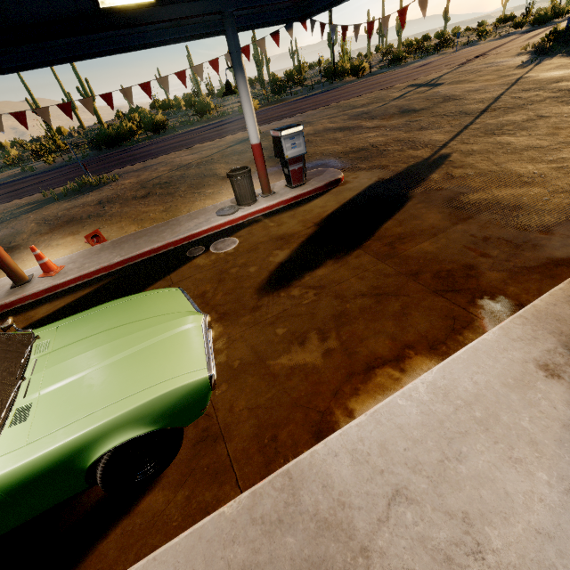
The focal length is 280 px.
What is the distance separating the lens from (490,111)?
36.6 ft

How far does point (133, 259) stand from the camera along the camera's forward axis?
6.70 metres

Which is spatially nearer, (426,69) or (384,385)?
(384,385)

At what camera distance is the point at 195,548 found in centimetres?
217

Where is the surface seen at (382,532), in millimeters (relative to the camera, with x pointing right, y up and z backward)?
(700, -1773, -2045)

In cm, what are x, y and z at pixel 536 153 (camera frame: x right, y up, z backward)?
(659, 344, -746)

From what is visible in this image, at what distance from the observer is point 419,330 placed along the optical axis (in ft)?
12.0

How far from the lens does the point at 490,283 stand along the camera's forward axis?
407cm

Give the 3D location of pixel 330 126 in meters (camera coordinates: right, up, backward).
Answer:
(2.22, 7.69, -13.79)

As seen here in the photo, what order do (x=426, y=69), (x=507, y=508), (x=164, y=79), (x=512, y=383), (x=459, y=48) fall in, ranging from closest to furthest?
(x=507, y=508), (x=512, y=383), (x=164, y=79), (x=426, y=69), (x=459, y=48)

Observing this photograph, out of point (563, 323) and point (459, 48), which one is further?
point (459, 48)

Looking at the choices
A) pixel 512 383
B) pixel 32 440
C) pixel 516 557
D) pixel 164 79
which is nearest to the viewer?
pixel 516 557

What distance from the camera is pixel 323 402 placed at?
3121 millimetres

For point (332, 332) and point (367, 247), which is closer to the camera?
point (332, 332)

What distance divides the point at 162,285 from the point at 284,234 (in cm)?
280

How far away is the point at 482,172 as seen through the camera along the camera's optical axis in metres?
7.21

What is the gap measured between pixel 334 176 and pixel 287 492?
7.90m

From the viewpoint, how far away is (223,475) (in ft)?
8.93

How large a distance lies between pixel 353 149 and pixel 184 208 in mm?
6592

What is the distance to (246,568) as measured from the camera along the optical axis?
2.03 m

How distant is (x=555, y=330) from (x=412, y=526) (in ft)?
8.41

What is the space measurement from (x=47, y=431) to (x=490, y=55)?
3313cm

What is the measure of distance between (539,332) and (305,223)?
15.4ft
